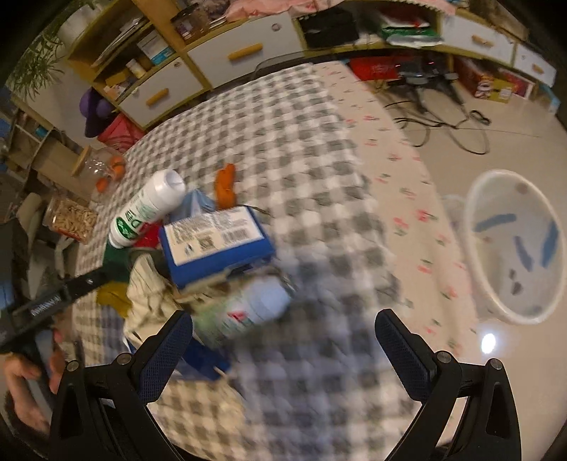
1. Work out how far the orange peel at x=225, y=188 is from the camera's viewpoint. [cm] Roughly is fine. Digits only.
25
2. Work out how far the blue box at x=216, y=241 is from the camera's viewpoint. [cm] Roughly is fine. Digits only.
18
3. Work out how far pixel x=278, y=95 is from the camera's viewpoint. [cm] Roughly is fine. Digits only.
31
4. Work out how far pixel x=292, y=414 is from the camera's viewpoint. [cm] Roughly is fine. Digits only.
16
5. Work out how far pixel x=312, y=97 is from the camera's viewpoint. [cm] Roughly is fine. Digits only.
28
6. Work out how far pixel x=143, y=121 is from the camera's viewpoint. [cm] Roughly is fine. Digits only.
74
